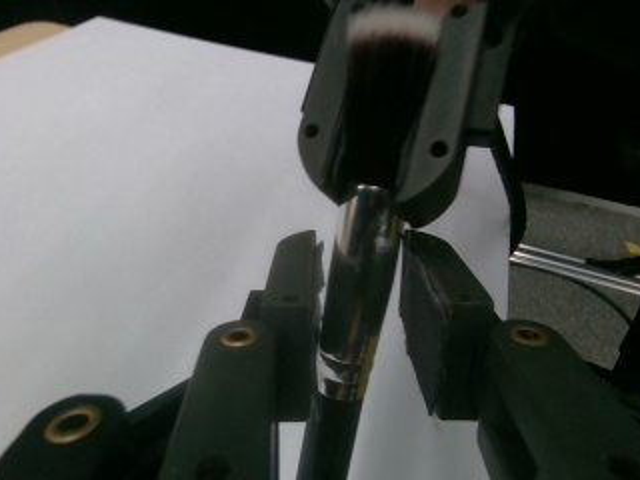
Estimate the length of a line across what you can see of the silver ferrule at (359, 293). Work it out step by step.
Physical size ≈ 1.2 cm
Endpoints: (326, 287), (387, 298)
Size in pixels = √((387 − 326)² + (298 − 287)²) = 62 px
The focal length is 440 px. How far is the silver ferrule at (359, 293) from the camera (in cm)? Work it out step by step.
Distance = focal length × physical size ÷ size in pixels = 440 × 1.2 ÷ 62 = 8.5 cm
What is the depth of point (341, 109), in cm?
8.8
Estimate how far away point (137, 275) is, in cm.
24.5
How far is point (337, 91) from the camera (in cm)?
8.9
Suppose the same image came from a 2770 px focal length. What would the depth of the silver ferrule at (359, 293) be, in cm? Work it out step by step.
Distance = focal length × physical size ÷ size in pixels = 2770 × 1.2 ÷ 62 = 53.6 cm
